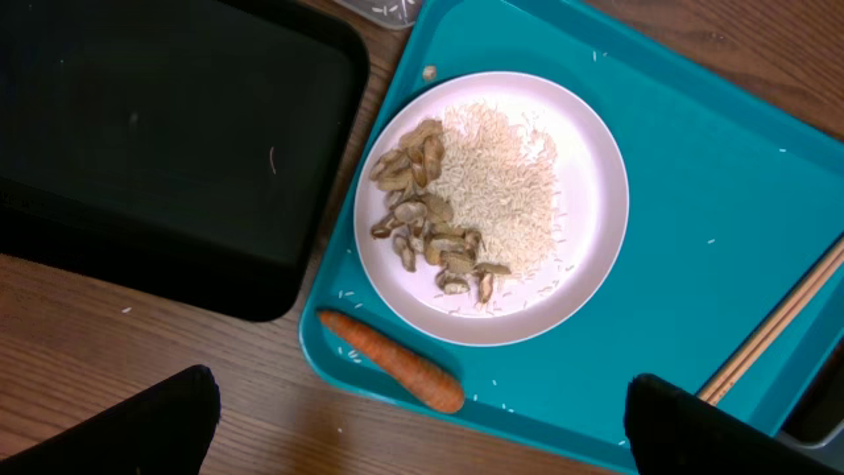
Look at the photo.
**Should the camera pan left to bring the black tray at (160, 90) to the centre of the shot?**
yes

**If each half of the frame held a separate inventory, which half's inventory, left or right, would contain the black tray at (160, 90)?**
left

